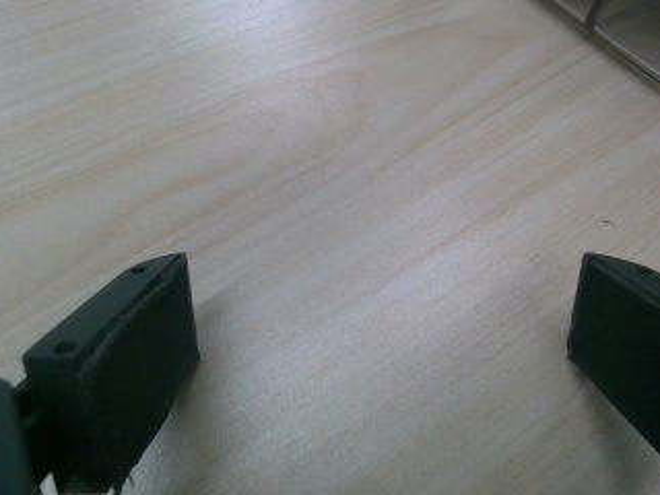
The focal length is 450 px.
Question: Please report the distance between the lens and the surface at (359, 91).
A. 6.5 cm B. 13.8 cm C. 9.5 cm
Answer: B

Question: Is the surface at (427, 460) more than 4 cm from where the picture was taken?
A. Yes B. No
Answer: A

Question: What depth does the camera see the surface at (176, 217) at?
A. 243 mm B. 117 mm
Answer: B

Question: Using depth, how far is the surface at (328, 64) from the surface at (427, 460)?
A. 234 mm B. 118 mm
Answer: B

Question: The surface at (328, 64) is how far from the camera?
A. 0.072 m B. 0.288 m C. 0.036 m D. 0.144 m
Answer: D

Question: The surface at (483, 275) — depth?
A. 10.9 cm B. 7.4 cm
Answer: A

